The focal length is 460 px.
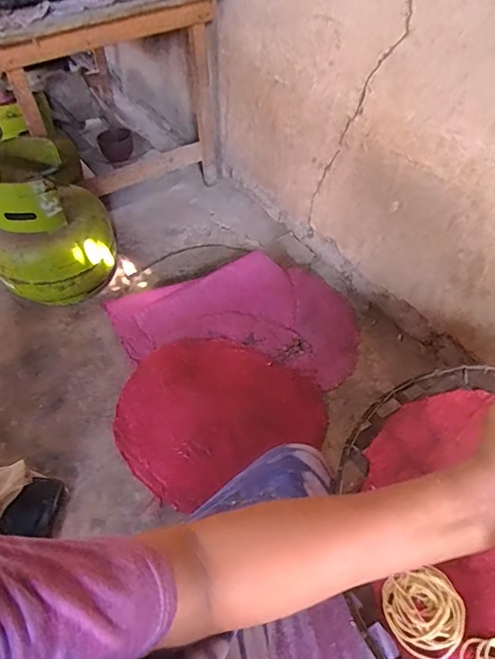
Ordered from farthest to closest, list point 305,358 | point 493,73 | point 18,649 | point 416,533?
1. point 305,358
2. point 493,73
3. point 416,533
4. point 18,649

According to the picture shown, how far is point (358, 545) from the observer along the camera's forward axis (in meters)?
0.330

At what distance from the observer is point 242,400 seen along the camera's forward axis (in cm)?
83.1

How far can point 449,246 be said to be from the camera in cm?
79.6

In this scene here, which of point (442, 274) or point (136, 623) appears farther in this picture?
point (442, 274)

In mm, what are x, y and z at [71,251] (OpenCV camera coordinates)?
(-356, -156, 913)

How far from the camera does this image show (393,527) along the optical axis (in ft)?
1.084

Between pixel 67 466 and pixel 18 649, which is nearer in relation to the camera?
pixel 18 649

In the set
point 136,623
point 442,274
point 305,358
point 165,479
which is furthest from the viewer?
point 305,358

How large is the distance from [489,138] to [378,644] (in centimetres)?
65.0

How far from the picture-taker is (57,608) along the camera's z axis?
225 mm

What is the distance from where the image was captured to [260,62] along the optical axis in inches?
41.26

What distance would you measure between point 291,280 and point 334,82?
392mm

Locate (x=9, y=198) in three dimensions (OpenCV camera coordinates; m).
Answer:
(-0.458, -0.251, 0.872)

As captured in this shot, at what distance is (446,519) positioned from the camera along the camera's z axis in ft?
1.080

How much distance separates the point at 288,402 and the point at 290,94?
2.143 feet

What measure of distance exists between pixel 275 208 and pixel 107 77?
1.034 metres

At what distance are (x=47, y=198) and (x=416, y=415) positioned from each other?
2.475ft

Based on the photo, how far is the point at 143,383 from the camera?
867 mm

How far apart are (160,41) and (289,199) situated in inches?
24.57

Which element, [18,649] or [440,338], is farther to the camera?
[440,338]

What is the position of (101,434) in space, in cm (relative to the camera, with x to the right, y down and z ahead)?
(-26.5, 19.1, 80.3)

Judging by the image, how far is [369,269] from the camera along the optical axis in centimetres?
99.1
